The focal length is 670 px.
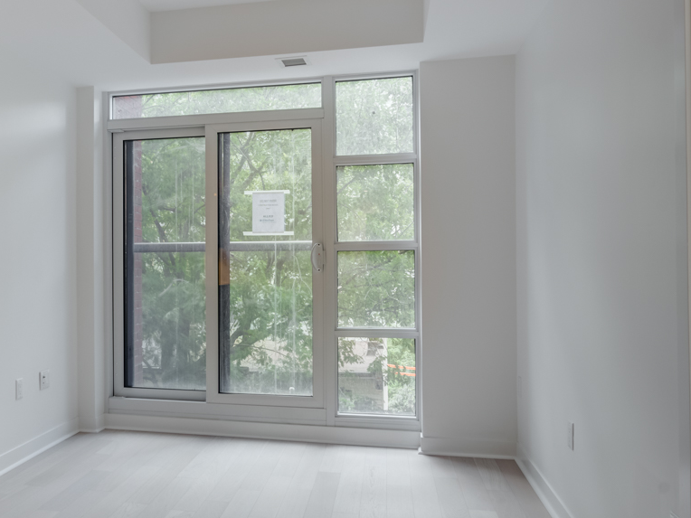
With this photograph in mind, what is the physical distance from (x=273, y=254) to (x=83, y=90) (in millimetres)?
1780

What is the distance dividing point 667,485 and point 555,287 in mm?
1380

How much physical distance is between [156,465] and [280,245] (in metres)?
1.68

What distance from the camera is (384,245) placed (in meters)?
4.54

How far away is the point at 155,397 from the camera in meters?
4.59

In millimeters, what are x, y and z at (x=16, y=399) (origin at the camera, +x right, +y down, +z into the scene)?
(-1930, 826, 3618)

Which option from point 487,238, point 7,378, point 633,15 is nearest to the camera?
point 633,15

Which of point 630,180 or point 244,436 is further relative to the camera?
point 244,436

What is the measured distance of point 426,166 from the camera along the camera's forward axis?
4307mm

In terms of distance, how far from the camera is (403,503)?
11.1 feet

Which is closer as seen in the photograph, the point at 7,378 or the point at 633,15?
the point at 633,15

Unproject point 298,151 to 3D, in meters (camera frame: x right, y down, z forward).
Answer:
(-0.35, -0.74, 4.60)

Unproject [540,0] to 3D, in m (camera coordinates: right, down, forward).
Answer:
(0.89, -1.23, 3.43)

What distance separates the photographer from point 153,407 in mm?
4555

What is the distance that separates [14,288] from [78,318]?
852mm

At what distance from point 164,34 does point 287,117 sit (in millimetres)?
1008

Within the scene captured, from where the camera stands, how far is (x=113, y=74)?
4.21 meters

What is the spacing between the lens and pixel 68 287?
14.1 feet

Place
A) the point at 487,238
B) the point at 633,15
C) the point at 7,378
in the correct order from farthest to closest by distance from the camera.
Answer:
the point at 487,238 → the point at 7,378 → the point at 633,15

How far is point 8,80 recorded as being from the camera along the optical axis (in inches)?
140

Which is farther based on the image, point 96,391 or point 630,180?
point 96,391

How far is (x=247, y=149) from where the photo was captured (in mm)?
4615

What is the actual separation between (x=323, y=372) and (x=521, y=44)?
233cm
